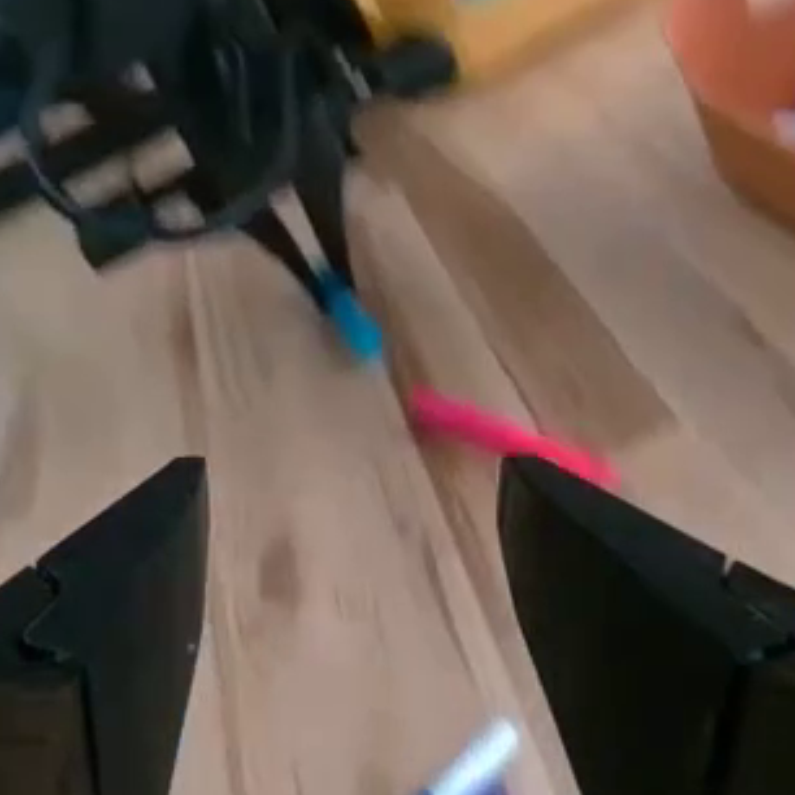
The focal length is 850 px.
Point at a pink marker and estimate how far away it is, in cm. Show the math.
Location: (442, 416)
Opposite edges: (408, 401), (614, 479)
Apparent size = √((614 - 408)² + (479 - 401)²) = 220 px
Real size ≈ 8.7 cm
Distance from the camera = focal length · real size / apparent size = 850 · 8.7 / 220 = 33.6 cm
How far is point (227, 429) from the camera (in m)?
0.389
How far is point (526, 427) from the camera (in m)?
0.318
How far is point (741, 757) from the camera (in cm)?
5.9
